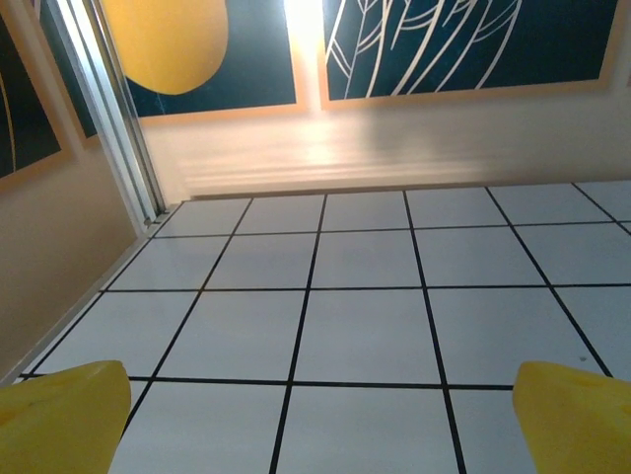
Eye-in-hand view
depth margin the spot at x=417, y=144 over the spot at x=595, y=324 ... 8.7 in
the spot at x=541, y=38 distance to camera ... 16.7 in
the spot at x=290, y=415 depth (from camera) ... 9.3 in
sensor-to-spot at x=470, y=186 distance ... 19.7 in
